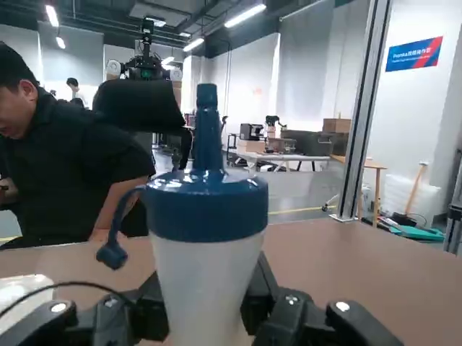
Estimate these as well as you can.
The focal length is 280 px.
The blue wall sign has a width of 29 cm.
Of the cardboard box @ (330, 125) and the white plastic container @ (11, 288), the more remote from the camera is the cardboard box.
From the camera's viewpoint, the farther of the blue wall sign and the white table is the blue wall sign.
